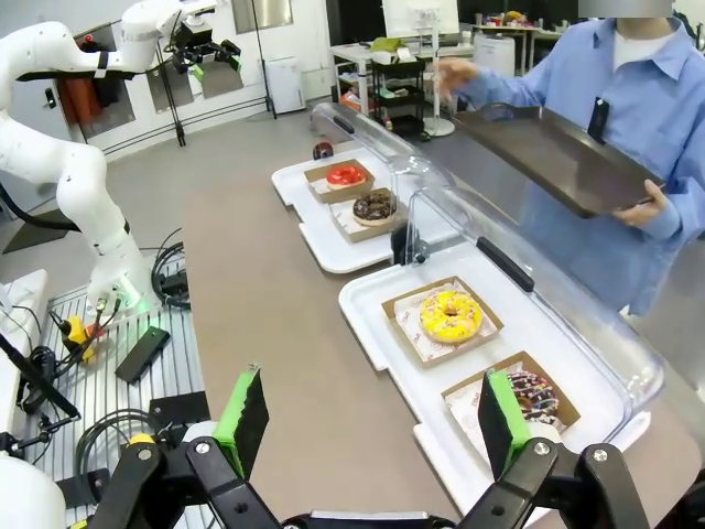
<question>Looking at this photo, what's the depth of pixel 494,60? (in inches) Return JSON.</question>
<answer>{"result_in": 116.8}</answer>
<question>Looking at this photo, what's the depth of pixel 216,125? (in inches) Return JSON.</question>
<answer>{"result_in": 165.4}</answer>
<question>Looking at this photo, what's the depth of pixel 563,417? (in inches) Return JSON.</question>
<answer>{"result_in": 17.1}</answer>
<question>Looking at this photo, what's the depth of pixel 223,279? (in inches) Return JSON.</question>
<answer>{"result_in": 29.2}</answer>
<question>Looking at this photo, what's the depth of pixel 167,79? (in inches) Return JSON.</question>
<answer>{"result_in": 143.5}</answer>
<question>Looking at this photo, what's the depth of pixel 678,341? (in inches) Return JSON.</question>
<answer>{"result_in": 57.2}</answer>
